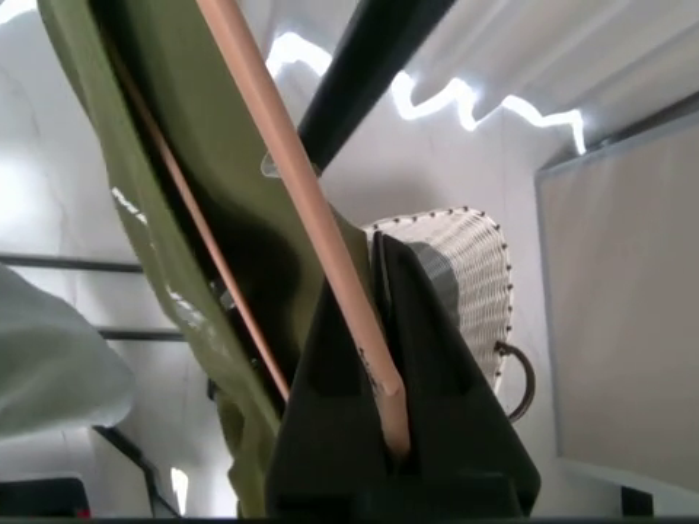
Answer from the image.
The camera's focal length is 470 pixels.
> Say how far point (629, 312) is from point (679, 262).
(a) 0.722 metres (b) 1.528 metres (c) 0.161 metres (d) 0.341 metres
(c) 0.161 metres
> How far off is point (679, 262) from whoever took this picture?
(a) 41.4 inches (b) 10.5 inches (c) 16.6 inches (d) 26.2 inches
(a) 41.4 inches
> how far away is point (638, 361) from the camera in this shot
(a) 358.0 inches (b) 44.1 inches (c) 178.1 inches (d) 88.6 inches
(b) 44.1 inches
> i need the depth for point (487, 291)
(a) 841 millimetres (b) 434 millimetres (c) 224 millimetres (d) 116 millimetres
(a) 841 millimetres
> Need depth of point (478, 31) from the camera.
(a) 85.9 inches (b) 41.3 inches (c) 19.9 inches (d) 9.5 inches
(b) 41.3 inches
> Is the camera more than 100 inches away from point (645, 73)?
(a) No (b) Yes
(a) No
